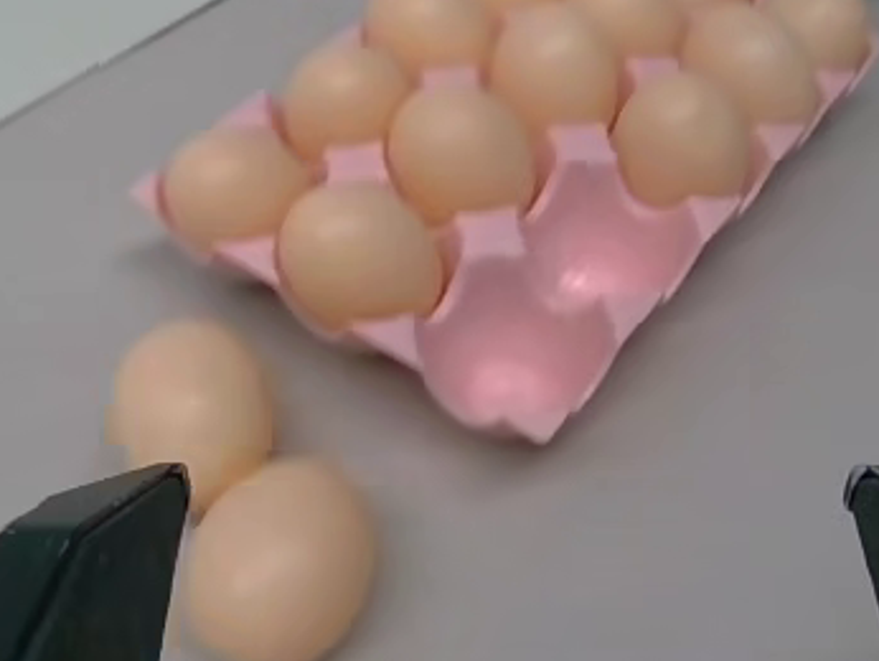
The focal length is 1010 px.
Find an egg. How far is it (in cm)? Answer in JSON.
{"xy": [285, 547], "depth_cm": 19.3}
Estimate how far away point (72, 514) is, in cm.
8.0
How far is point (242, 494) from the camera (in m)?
0.196
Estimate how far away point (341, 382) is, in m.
0.259
